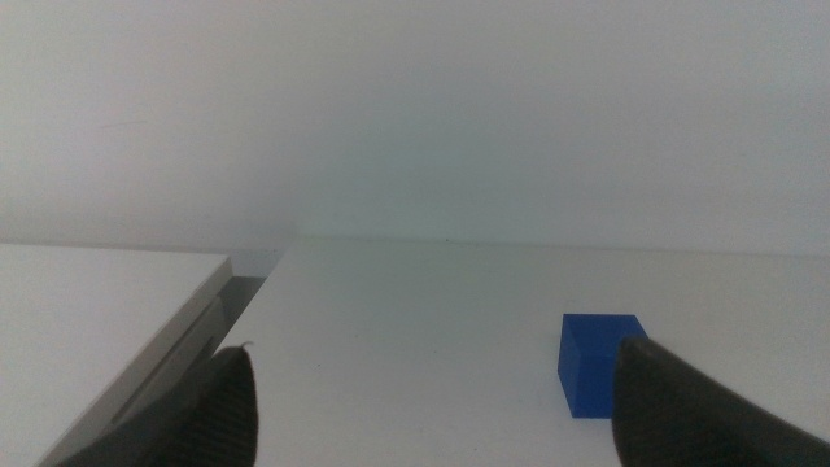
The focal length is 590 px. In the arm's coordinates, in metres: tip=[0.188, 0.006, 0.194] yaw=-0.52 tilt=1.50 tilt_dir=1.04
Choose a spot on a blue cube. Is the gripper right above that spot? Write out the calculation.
Blue cube: pixel (594, 332)
Where the gripper would land: below the picture
Gap right in the picture ≈ 0.125 m
Gap up in the picture ≈ 0.240 m
Picture right, in the arm's axes = (cos(yaw), sin(yaw)) = (cos(-0.52), sin(-0.52)) = (0.868, -0.497)
Picture up, in the arm's axes = (-sin(yaw), cos(yaw)) = (0.497, 0.868)
Move = gap right × picture right + gap up × picture up = 0.125 × (0.868, -0.497) + 0.240 × (0.497, 0.868) = (0.228, 0.146) m
Goal = tip + move = (0.188, 0.006) + (0.228, 0.146) = (0.416, 0.152) m
Length of the move = √(0.228² + 0.146²) = 0.271 m
Lined up (within 0.02 m)? 0.271 ≥ 0.02, so no
